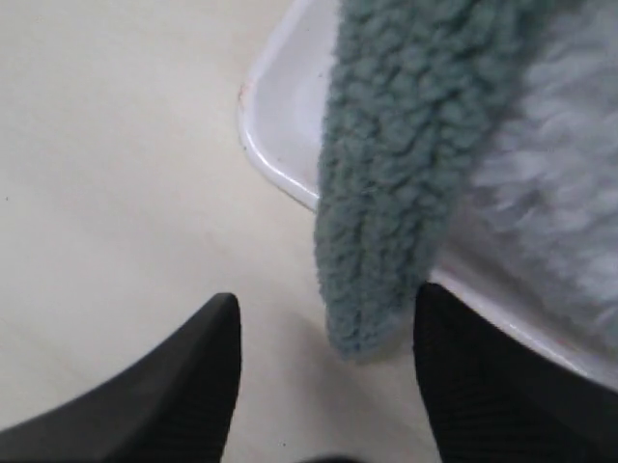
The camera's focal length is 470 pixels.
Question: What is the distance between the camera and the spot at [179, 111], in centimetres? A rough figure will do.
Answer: 20 centimetres

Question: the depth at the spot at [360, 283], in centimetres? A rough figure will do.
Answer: 13 centimetres

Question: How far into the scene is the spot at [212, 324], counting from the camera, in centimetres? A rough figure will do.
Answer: 10 centimetres

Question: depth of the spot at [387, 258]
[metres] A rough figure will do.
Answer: 0.12 metres

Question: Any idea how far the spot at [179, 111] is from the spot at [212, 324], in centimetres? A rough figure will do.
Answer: 12 centimetres

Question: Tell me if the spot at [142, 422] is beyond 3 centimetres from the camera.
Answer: Yes

